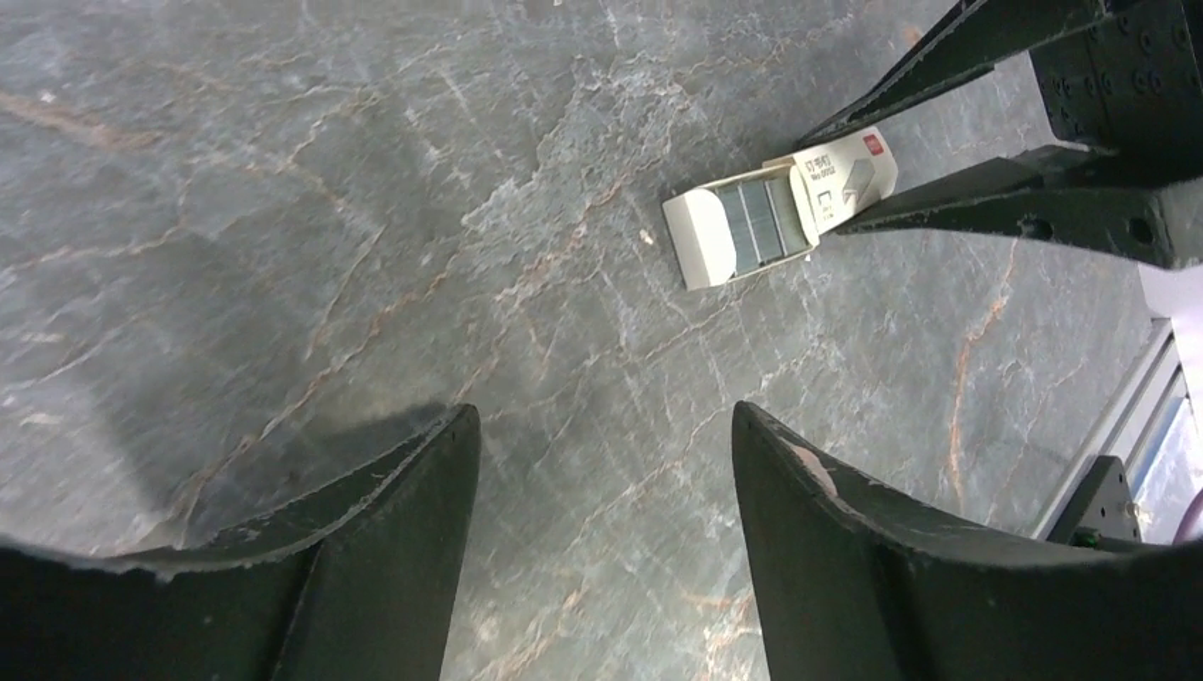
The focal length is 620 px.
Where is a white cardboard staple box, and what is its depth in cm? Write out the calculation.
Pixel: (749, 220)
Endpoints: (768, 162), (802, 254)
Size in pixels = √((802 - 768)² + (254 - 162)²) = 98 px
True size ≈ 3.3 cm
Distance from the camera = focal length × true size / size in pixels = 620 × 3.3 / 98 = 20.9 cm
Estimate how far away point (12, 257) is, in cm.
10.9
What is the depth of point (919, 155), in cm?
29.7
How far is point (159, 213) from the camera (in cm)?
12.1
